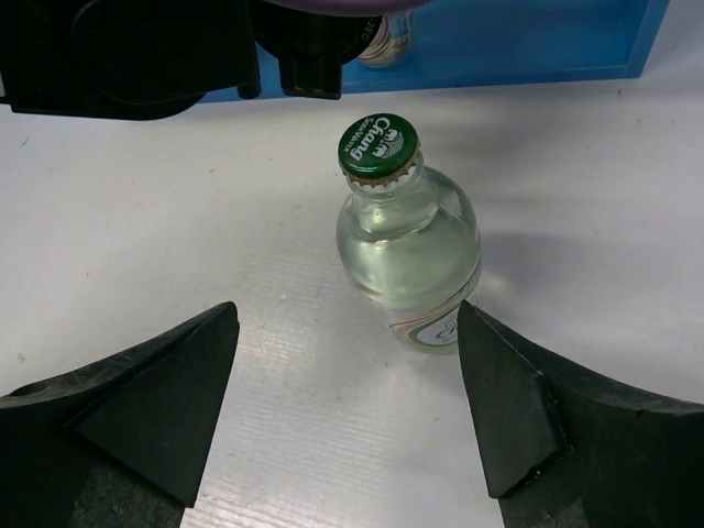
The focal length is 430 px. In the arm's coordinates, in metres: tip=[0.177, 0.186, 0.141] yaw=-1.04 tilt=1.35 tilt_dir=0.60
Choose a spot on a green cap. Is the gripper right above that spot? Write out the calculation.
Green cap: pixel (377, 151)
Where the gripper would land: (415, 388)
Offset right in the image ≈ 0.019 m (measured parallel to the ground, though from here the point appears left of the landing spot)
Offset up in the image ≈ 0.047 m
Image right, in the arm's axes = (cos(yaw), sin(yaw)) = (cos(-1.04), sin(-1.04)) = (0.506, -0.862)
Image up, in the arm's axes = (-sin(yaw), cos(yaw)) = (0.862, 0.506)
Move = offset right * image right + offset up * image up = 0.019 * (0.506, -0.862) + 0.047 * (0.862, 0.506) = (0.050, 0.007) m
Target = tip + move = (0.177, 0.186) + (0.050, 0.007) = (0.227, 0.193) m
Distance to move = sqrt(0.050^2 + 0.007^2) = 0.050 m
Lined up (within 0.02 m)? 0.050 >= 0.02, so no
